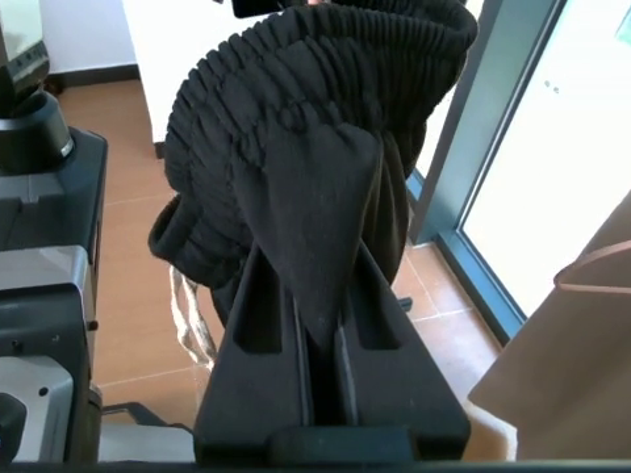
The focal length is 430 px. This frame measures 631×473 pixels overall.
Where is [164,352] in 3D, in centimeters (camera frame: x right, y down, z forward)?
(-46.1, 35.7, 125.5)

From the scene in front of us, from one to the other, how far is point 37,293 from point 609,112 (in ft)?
3.741

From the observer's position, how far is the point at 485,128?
1321 millimetres

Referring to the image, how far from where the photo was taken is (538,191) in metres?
1.245

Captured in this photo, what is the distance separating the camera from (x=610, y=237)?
74.8 centimetres

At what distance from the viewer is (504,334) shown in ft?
4.474

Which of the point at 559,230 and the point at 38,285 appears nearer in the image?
the point at 38,285

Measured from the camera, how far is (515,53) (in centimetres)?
116.1

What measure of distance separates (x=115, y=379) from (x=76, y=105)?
1601mm

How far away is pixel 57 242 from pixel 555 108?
1.177 m

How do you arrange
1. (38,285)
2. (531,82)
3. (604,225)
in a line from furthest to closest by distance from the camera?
(531,82) → (604,225) → (38,285)

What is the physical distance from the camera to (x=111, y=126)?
2.015 meters

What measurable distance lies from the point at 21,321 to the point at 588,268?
2.866ft

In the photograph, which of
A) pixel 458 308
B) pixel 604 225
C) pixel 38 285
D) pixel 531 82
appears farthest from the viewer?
pixel 458 308

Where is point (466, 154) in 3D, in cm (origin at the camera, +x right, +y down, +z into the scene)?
(46.6, -25.7, 137.8)

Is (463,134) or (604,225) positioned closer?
(604,225)

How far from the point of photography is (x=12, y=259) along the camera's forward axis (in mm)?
393

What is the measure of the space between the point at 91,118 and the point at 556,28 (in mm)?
1972

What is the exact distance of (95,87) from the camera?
2251 mm

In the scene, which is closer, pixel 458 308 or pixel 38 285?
pixel 38 285

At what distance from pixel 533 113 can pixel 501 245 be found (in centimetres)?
43.5

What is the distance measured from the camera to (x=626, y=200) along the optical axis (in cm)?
70.2

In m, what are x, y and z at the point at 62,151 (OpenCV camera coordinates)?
(-0.303, -0.102, 0.478)
